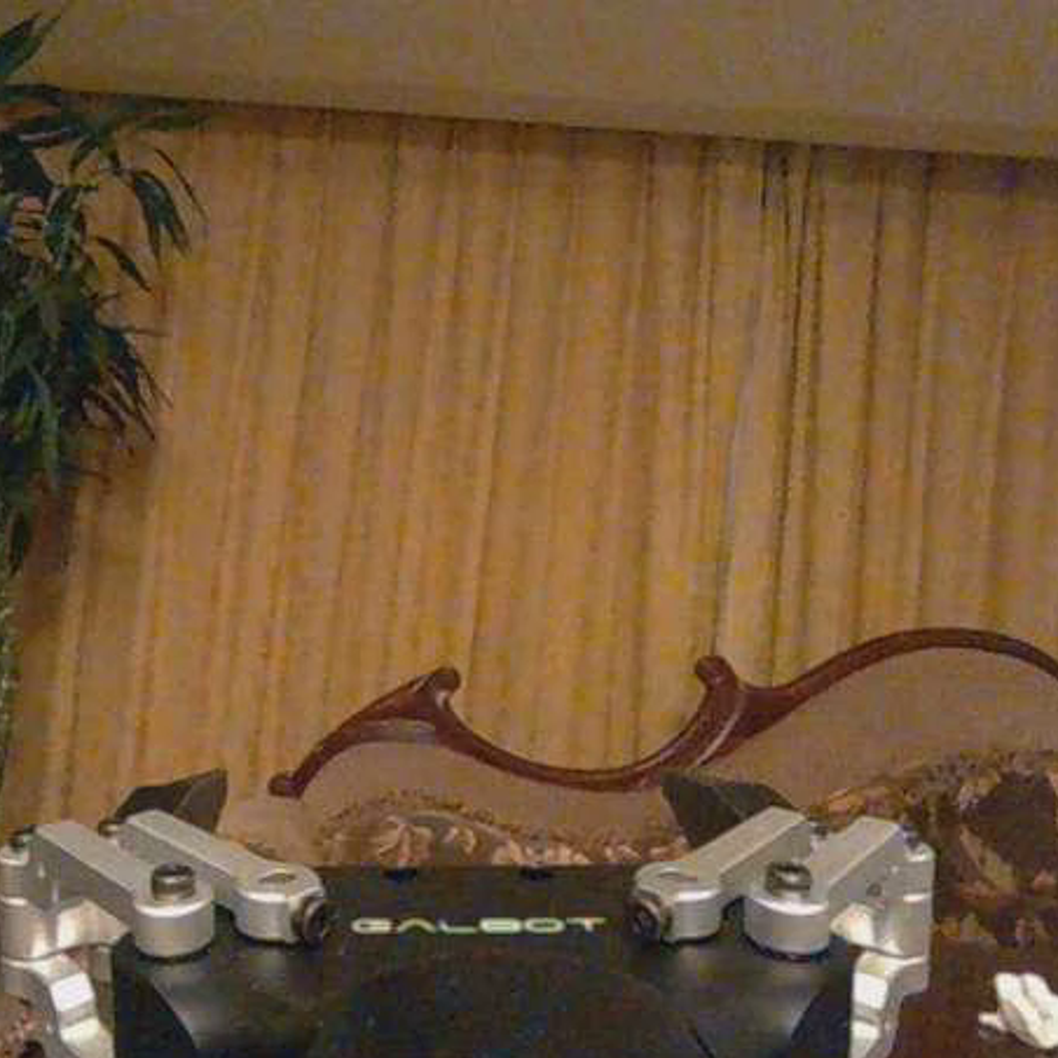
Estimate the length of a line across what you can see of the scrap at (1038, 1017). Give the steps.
Physical size: about 3.5 cm
Opposite edges: (1027, 1045), (1050, 991)
Size in the image = sqrt((1050 - 1027)^2 + (1045 - 991)^2) = 59 px
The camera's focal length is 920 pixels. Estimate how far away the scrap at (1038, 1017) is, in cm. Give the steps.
Distance = focal length * physical size / size in the image = 920 * 3.5 / 59 = 54.6 cm
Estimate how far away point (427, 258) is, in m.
2.454
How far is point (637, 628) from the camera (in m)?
2.405
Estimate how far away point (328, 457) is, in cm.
245.1
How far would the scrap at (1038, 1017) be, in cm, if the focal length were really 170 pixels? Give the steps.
Distance = focal length * physical size / size in the image = 170 * 3.5 / 59 = 10.1 cm
